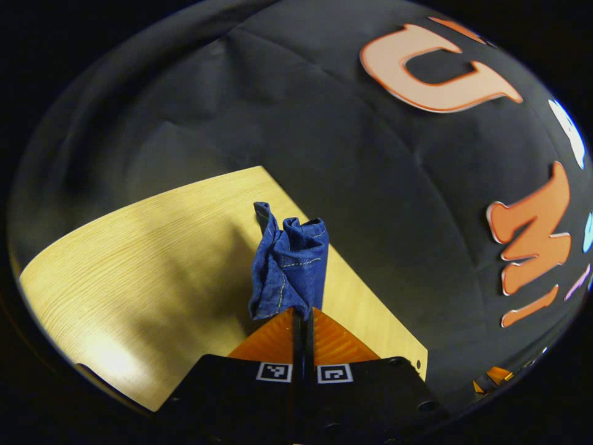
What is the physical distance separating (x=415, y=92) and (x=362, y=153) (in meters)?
0.217

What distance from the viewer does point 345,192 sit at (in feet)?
1.606

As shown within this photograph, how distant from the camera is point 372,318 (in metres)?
0.508

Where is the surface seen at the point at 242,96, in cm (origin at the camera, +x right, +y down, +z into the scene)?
(-15.6, -40.2, 43.7)

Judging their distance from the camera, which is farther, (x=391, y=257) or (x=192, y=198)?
(x=391, y=257)

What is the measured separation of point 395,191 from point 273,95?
417 millimetres

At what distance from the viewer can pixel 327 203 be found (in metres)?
0.535

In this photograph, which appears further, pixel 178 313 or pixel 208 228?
pixel 208 228

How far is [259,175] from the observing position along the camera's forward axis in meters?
0.552

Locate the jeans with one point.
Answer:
(287, 267)

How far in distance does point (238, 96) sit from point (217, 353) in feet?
2.136

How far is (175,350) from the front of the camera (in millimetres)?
160

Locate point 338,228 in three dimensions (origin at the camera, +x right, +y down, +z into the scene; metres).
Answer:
(0.121, 0.021, 0.555)

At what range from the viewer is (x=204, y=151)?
0.567 m

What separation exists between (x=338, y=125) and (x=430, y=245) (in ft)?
1.321

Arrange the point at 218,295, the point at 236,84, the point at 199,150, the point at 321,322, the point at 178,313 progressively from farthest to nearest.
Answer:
the point at 199,150
the point at 236,84
the point at 218,295
the point at 178,313
the point at 321,322

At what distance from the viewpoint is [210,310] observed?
23.3 cm

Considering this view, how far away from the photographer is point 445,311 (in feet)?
1.543
